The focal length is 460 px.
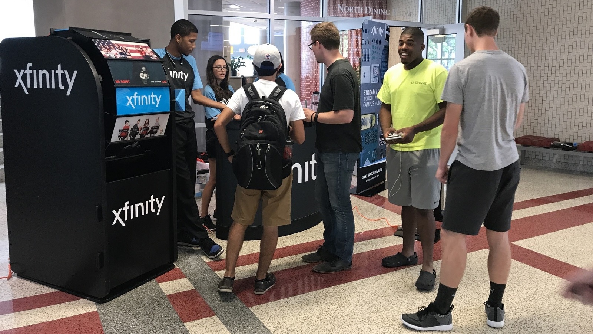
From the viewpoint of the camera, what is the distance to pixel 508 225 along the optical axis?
7.79 feet

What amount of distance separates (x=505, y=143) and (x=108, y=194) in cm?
212

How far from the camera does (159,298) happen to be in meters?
2.78

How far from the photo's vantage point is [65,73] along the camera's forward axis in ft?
8.38

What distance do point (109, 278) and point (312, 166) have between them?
6.32 feet

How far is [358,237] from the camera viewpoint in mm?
3961

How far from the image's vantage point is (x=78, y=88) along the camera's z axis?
99.1 inches

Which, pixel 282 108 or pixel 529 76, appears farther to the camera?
pixel 529 76

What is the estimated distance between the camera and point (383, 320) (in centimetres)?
252

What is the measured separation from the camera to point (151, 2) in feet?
16.0

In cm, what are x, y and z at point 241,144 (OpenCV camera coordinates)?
(-31, -13, 258)

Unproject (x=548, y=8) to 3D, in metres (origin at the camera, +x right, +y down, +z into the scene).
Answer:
(3.81, -2.39, 7.02)

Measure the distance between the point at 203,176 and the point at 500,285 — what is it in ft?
11.6

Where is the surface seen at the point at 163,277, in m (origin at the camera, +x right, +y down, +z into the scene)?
(-0.89, 0.73, 3.09)

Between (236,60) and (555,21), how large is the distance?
482cm

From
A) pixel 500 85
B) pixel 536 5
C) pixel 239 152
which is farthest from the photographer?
pixel 536 5

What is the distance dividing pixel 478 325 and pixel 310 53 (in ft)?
16.5

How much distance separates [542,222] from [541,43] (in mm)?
4002

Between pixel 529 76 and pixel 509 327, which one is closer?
pixel 509 327

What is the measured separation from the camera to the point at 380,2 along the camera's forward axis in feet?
25.1

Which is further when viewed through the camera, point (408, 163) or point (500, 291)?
point (408, 163)

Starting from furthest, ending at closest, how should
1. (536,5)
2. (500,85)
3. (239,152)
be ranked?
(536,5) > (239,152) > (500,85)

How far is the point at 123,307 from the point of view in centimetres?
266
